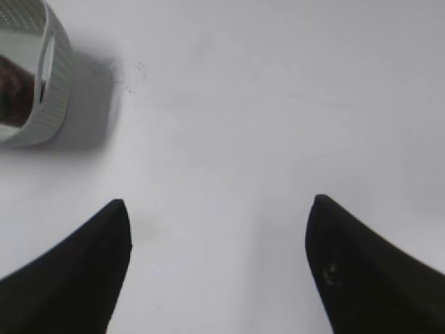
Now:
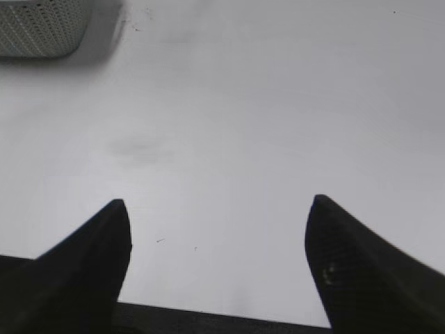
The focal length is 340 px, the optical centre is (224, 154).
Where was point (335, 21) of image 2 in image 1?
[338, 44]
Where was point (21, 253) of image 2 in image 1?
hidden
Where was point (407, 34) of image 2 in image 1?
[411, 62]
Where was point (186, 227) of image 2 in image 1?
[183, 280]
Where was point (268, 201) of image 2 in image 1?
[250, 256]
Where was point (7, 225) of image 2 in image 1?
hidden
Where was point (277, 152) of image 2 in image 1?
[262, 207]
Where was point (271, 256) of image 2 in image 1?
[249, 305]
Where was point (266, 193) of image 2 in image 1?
[250, 249]
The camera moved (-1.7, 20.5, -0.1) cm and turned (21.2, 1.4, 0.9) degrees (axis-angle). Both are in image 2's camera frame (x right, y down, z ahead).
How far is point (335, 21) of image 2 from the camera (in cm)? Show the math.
In image 1: (338, 44)
Lens distortion: small
With the camera's turn undone = (338, 44) rotated by (-21.2, -1.4, -0.9) degrees = (323, 172)
Parallax in y = 172 − 21 = 151 px
Pixels from centre = 172 − 154 = 18 px
Depth = (focal length × move down − pixels from centre × move ahead) ÷ parallax = (340 × 20.5 − 18 × (-0.1)) ÷ 151 = (6970 − (-1.8)) ÷ 151 = 6971.8 ÷ 151 = 46.2 cm
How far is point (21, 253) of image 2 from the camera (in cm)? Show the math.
In image 1: hidden, so can't triangulate
Estimated depth ≈ 29.0 cm
